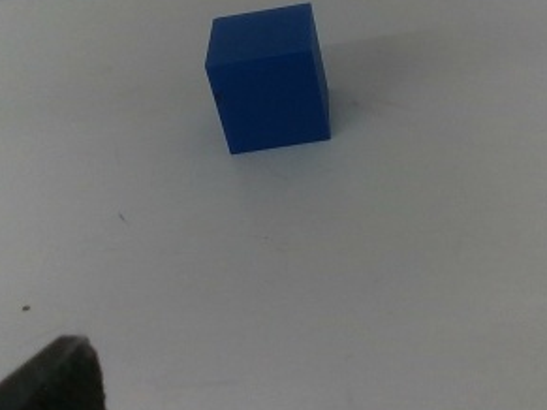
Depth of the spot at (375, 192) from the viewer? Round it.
38cm

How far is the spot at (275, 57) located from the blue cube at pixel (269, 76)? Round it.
1cm

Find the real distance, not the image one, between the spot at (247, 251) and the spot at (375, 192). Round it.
6cm

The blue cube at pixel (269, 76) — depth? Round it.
40cm

